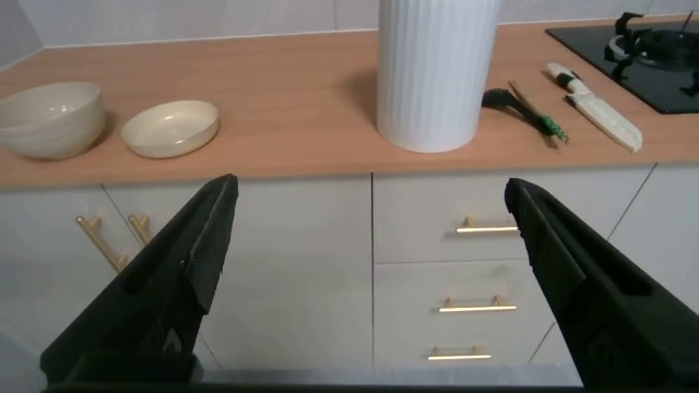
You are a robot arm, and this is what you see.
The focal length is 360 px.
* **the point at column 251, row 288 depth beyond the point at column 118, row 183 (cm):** 19
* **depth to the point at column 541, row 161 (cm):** 45
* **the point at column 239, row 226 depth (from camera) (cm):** 56
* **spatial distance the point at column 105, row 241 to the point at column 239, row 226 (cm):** 24
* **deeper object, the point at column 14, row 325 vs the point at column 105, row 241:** point at column 14, row 325
